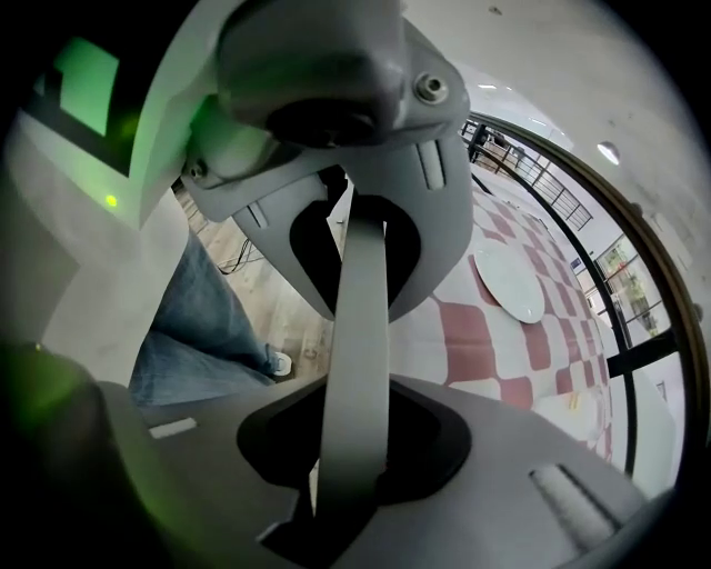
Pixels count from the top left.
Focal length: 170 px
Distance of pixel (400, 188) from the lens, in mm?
Approx. 58 millimeters.
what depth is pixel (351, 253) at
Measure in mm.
Approx. 71 millimeters.
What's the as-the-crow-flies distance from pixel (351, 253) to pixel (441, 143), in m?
Approx. 0.054 meters.
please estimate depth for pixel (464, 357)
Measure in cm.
Approx. 14.2 centimeters.
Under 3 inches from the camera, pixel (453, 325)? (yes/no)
No.
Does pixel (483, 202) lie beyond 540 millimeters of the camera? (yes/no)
No.
